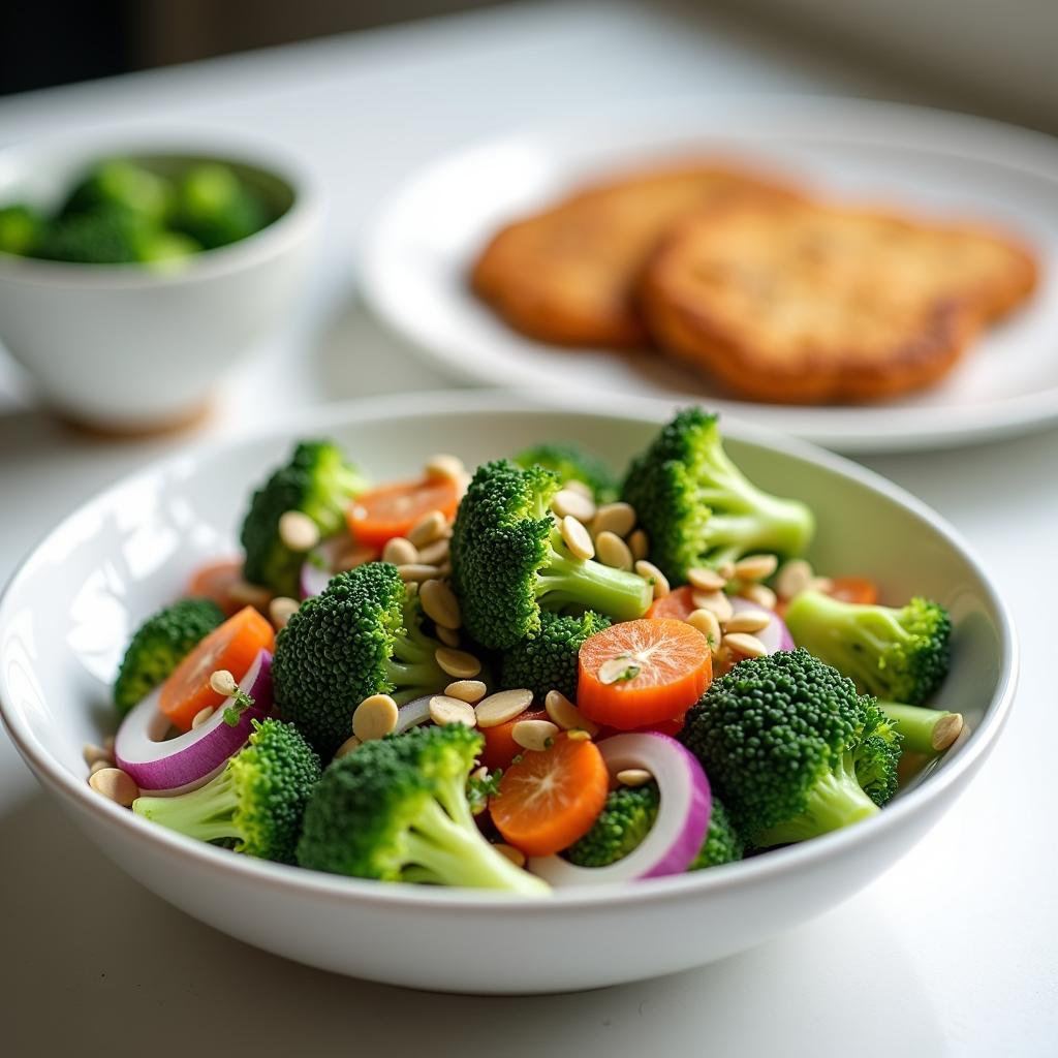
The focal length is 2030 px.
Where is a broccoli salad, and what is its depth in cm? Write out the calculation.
Pixel: (523, 674)
Edge pixels: (117, 687), (948, 661)
Apparent size = √((948 − 117)² + (687 − 661)²) = 831 px
Actual size ≈ 18.4 cm
Depth = focal length × actual size / apparent size = 2030 × 18.4 / 831 = 44.9 cm
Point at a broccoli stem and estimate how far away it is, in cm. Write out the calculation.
Pixel: (461, 856)
Edge pixels: (409, 833), (545, 894)
Apparent size = √((545 − 409)² + (894 − 833)²) = 149 px
Actual size ≈ 2.9 cm
Depth = focal length × actual size / apparent size = 2030 × 2.9 / 149 = 39.5 cm
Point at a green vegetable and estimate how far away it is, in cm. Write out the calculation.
Pixel: (407, 814)
Edge pixels: (314, 794), (547, 887)
Apparent size = √((547 − 314)² + (887 − 794)²) = 251 px
Actual size ≈ 4.9 cm
Depth = focal length × actual size / apparent size = 2030 × 4.9 / 251 = 39.6 cm
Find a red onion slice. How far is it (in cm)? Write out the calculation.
Pixel: (667, 825)
Edge pixels: (593, 883), (693, 754)
Apparent size = √((693 − 593)² + (883 − 754)²) = 163 px
Actual size ≈ 3.3 cm
Depth = focal length × actual size / apparent size = 2030 × 3.3 / 163 = 41.1 cm
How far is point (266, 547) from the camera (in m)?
0.512
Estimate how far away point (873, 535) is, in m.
0.520
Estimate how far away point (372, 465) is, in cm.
57.0
